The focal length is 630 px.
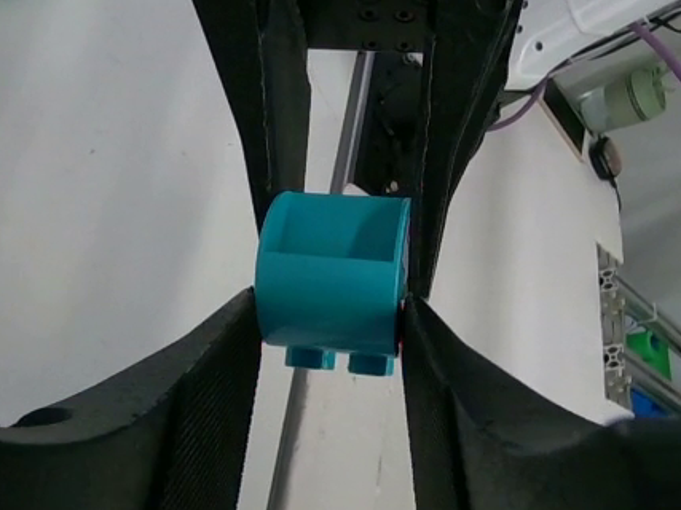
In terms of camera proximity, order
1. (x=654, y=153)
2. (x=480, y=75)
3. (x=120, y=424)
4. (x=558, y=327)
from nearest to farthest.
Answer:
1. (x=120, y=424)
2. (x=480, y=75)
3. (x=558, y=327)
4. (x=654, y=153)

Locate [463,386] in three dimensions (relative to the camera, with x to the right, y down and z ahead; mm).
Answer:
(17, 19, 89)

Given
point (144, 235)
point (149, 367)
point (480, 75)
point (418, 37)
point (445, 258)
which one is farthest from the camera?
point (445, 258)

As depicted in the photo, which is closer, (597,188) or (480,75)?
(480,75)

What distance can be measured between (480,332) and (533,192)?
262 mm

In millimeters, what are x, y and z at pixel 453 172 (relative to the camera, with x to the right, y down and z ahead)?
(29, -21, 159)

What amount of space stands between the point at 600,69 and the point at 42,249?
2.989ft

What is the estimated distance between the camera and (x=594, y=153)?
1.01m

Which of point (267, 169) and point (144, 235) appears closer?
point (267, 169)

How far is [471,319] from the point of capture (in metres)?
0.66

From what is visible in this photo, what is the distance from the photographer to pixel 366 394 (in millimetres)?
516

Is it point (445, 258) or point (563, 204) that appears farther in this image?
point (563, 204)

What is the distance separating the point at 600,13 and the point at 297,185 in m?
0.38

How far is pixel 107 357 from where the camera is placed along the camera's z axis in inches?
14.92

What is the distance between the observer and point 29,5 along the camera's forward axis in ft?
1.30

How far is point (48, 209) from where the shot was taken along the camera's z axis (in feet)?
1.23

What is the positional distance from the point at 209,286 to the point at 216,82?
6.57 inches

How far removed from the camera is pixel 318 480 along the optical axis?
460mm

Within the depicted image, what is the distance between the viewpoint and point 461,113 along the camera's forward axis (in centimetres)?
13.7

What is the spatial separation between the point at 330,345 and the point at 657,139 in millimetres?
1244

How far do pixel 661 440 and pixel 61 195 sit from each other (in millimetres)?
400

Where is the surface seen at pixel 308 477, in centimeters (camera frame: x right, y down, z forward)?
(-2.3, 16.0, 45.5)

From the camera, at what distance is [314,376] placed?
1.585 feet
